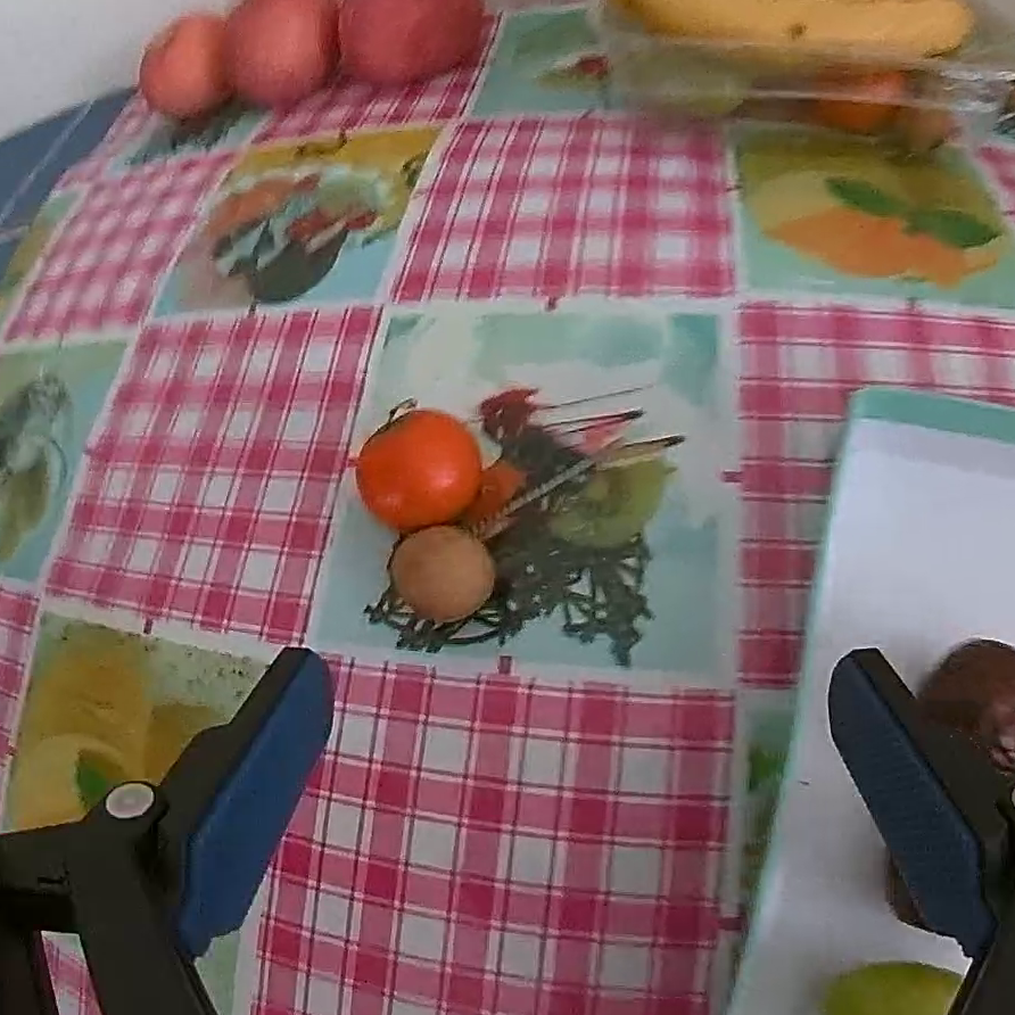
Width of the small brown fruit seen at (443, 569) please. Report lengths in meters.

0.028 meters

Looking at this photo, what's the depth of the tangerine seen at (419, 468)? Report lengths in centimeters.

18.3 centimeters

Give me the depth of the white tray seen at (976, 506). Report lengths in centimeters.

18.6 centimeters

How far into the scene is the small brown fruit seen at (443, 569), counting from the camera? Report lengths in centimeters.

17.7 centimeters

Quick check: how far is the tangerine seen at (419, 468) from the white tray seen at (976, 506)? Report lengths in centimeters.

16.3 centimeters

